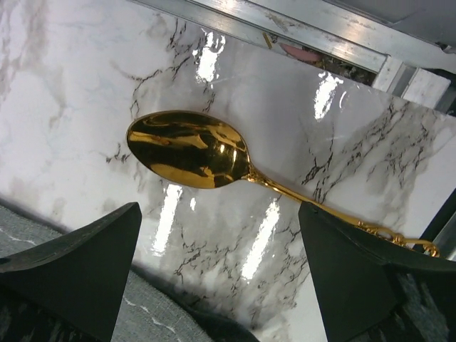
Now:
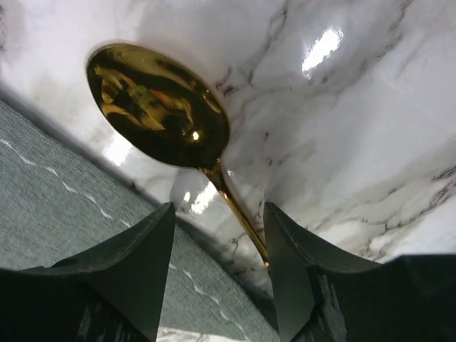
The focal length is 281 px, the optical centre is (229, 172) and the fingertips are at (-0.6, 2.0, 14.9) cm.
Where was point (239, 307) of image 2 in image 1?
[189, 331]
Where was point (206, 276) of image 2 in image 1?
[158, 307]
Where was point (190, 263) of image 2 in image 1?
[143, 297]
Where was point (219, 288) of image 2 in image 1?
[170, 316]
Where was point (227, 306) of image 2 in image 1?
[181, 332]
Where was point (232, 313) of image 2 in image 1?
[186, 338]
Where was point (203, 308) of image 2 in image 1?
[163, 337]
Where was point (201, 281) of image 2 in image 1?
[155, 312]
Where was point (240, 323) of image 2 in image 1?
out of view
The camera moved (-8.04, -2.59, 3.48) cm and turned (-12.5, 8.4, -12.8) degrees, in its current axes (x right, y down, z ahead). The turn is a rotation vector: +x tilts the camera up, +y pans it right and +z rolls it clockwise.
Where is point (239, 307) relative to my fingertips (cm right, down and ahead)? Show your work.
Match in image 1: (189, 331)
Lens distortion: small
Corrected for the turn = (189, 331) rotated by (12.5, -8.4, 12.8) degrees = (125, 247)
Disparity in x = 125 - 239 = -114 px
Pixels from centre = 125 - 229 = -104 px
Depth = (focal length * move right - pixels from centre * move ahead) / disparity = (281 * (-8.04) - (-104) * 3.48) / (-114) = (-2259.24 - (-361.92)) / (-114) = -1897.32 / (-114) = 16.6 cm
Right of the camera = (x - centre x) * depth / focal length = (239 - 229) * 16.6 / 281 = 0.6 cm
Down from the camera = (y - centre y) * depth / focal length = (307 - 172) * 16.6 / 281 = 8.0 cm
From the fingertips = (right, down, depth) - fingertips = (0.6, 8.0, 16.6) - (-0.6, 2.0, 14.9) = (1.2, 6.0, 1.7) cm
Between the fingers? no
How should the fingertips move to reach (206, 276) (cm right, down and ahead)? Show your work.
Match in image 1: (158, 307)
Lens distortion: small
Corrected for the turn = (158, 307) rotated by (12.5, -8.4, 12.8) degrees = (98, 221)
Disparity in x = 98 - 206 = -108 px
Pixels from centre = 98 - 229 = -131 px
Depth = (focal length * move right - pixels from centre * move ahead) / disparity = (281 * (-8.04) - (-131) * 3.48) / (-108) = (-2259.24 - (-455.88)) / (-108) = -1803.36 / (-108) = 16.7 cm
Right of the camera = (x - centre x) * depth / focal length = (206 - 229) * 16.7 / 281 = -1.4 cm
Down from the camera = (y - centre y) * depth / focal length = (276 - 172) * 16.7 / 281 = 6.2 cm
From the fingertips = (right, down, depth) - fingertips = (-1.4, 6.2, 16.7) - (-0.6, 2.0, 14.9) = (-0.8, 4.2, 1.8) cm
Between the fingers? no
